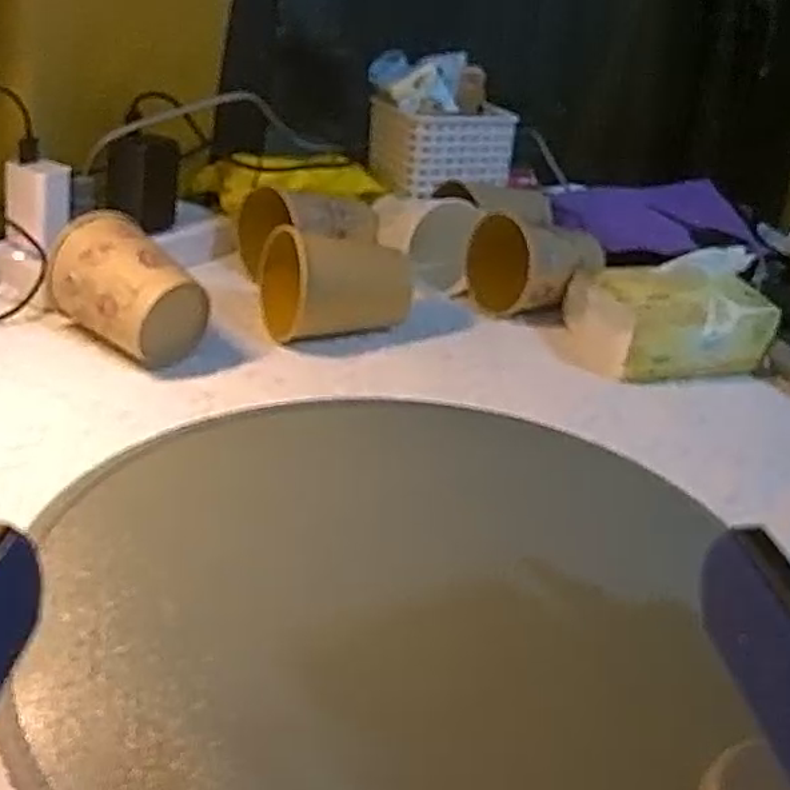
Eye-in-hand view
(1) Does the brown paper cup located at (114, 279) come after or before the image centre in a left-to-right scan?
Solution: before
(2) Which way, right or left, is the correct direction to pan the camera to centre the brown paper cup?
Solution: left
